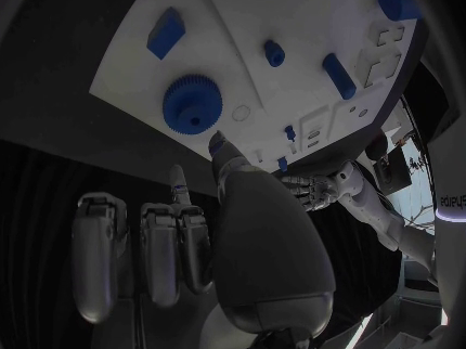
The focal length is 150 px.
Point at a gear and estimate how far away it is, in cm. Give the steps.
Pixel: (191, 104)
Endpoints: (192, 74), (192, 134)
Apparent span = 134 - 74 = 60 px
Actual span: about 5.2 cm
Depth = focal length * actual span / apparent span = 150 * 5.2 / 60 = 13.0 cm
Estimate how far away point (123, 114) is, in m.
0.133
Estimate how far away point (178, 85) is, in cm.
11.4
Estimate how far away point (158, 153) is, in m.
0.209
